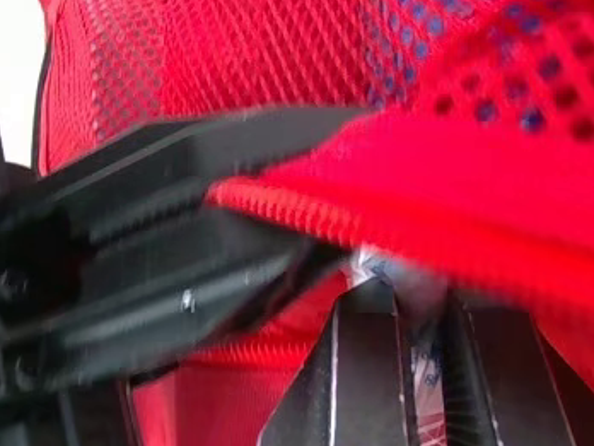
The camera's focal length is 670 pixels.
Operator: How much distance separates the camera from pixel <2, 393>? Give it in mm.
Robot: 108
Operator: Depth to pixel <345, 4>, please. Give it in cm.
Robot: 13.5
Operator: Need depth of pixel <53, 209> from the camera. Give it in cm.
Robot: 10.8
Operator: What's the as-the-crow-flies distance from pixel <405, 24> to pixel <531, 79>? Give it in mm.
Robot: 34
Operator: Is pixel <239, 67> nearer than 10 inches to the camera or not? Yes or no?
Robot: yes
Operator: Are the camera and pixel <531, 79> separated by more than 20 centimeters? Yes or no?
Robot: no
